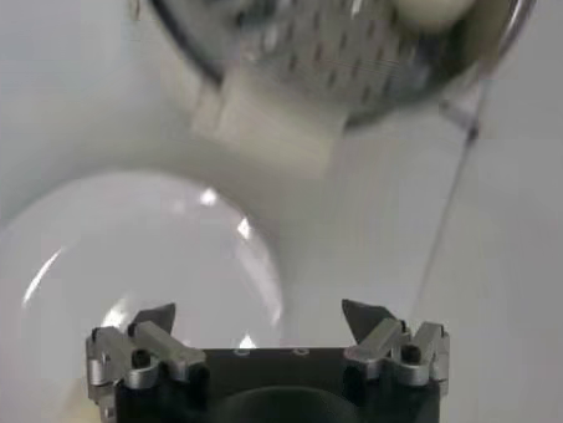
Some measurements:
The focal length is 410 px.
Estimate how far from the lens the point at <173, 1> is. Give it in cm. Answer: 26.8 cm
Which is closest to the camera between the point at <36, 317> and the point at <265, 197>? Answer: The point at <36, 317>
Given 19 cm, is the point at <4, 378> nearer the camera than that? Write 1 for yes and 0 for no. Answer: 0
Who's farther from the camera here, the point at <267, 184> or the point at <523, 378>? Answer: The point at <523, 378>
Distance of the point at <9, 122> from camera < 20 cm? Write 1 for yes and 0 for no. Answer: 0
